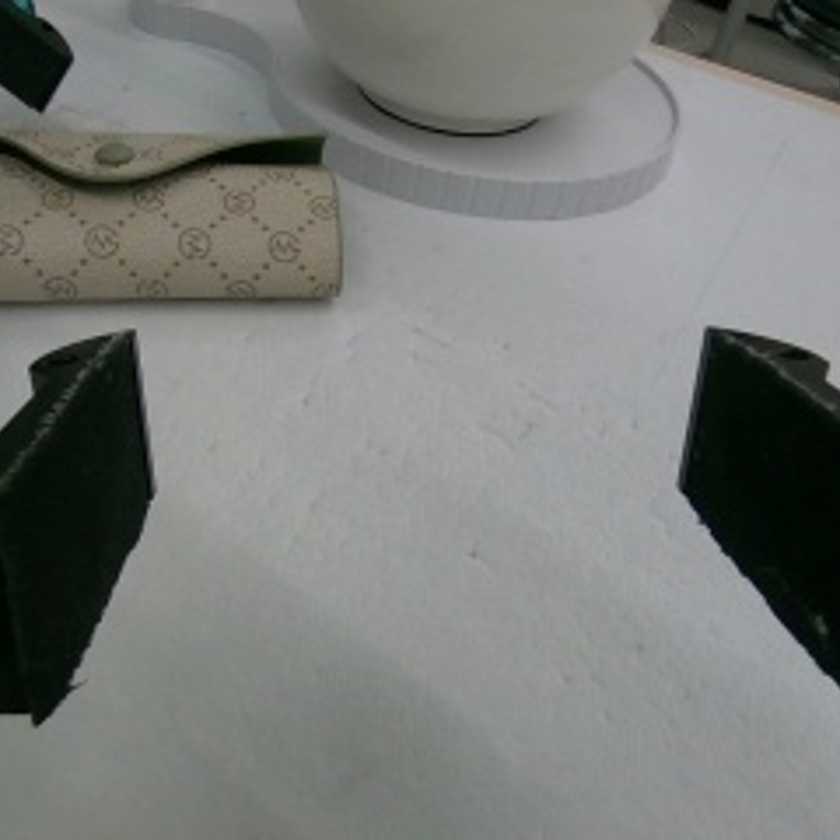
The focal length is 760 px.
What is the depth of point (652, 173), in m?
0.282
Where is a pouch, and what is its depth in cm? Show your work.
Pixel: (148, 225)
Endpoints: (105, 134), (105, 299)
Size in pixels = 299 − 134 = 165 px
Real size ≈ 4.7 cm
Distance from the camera = focal length × real size ÷ size in pixels = 760 × 4.7 ÷ 165 = 21.6 cm
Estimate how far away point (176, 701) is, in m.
0.140
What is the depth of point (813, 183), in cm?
30.5
